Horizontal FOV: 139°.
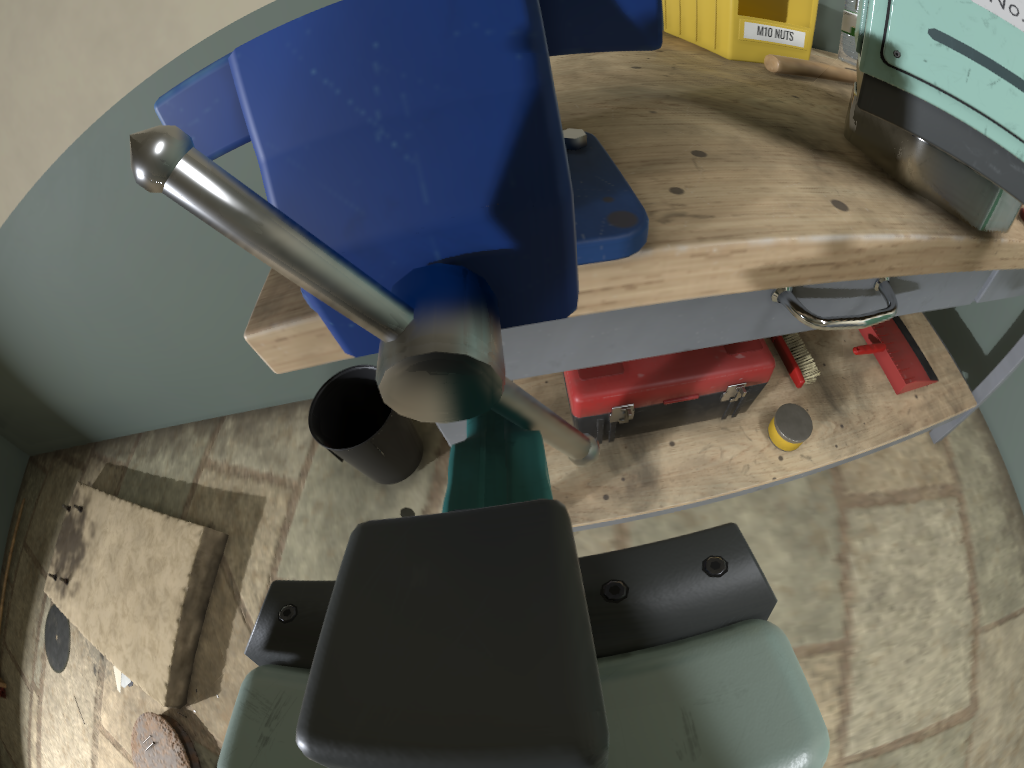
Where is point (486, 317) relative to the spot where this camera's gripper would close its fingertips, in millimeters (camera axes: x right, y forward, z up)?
(-2, -63, 29)

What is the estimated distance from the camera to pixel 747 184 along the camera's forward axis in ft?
0.671

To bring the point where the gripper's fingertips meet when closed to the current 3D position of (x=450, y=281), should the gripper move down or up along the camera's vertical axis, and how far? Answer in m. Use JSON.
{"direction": "up", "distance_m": 0.038}

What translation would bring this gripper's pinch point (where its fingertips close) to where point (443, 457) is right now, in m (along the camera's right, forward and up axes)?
(-0.187, 0.992, -0.190)

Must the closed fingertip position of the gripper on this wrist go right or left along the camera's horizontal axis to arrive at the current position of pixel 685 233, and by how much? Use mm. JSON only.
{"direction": "right", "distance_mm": 87}

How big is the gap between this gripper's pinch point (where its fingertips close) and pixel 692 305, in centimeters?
20.5

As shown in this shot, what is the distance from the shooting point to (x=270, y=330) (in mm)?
193

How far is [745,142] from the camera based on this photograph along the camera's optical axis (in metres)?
0.238

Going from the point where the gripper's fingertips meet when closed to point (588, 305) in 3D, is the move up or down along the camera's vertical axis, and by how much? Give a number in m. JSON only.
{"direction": "up", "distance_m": 0.053}

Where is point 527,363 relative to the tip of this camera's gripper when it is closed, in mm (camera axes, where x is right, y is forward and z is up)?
(16, 172, 30)

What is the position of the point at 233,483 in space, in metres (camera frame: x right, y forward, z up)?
(-0.948, 1.193, -0.339)

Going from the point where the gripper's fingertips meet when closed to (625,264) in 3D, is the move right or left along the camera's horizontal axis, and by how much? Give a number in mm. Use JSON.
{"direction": "right", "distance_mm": 56}

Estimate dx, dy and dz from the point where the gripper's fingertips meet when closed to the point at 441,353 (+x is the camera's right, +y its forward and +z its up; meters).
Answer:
(-0.011, -0.075, 0.020)

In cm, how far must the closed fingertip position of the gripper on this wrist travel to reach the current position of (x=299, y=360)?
13.1

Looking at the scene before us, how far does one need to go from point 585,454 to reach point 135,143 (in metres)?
0.151

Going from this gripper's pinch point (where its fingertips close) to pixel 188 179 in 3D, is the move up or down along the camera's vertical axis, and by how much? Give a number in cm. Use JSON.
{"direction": "up", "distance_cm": 4.8}

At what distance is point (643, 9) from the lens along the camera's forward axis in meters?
0.072

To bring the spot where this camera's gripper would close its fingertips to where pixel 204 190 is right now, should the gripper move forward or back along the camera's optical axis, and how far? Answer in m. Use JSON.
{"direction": "back", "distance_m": 0.106}
